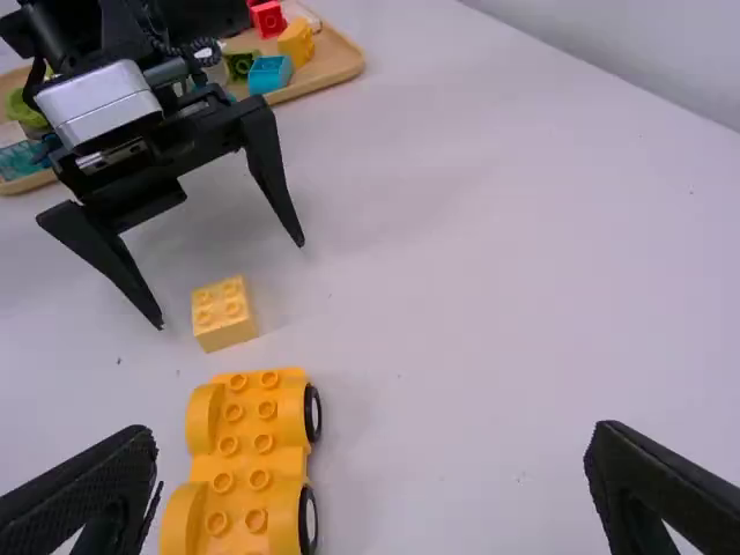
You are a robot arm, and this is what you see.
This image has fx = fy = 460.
Q: I need the offset from my fingertips to the yellow block @ (243,503) along my own left/right, up/down and forward/back axes. Give it in millimeters.
A: left by 55 millimetres / down by 93 millimetres / forward by 59 millimetres
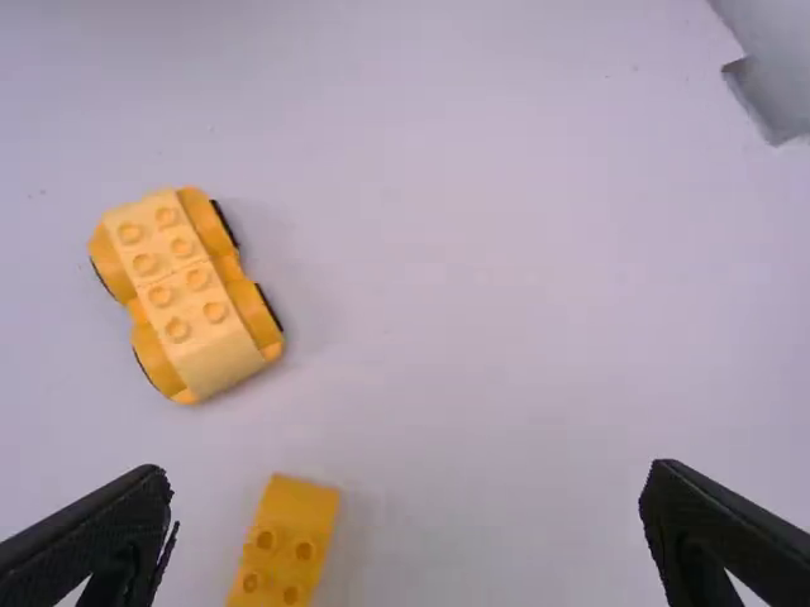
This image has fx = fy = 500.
Q: I need the offset from my fingertips to the orange studded plastic block @ (291,531) along my own left/right, up/down and forward/back axes. Give it in millimeters.
A: left by 49 millimetres / down by 99 millimetres / forward by 73 millimetres
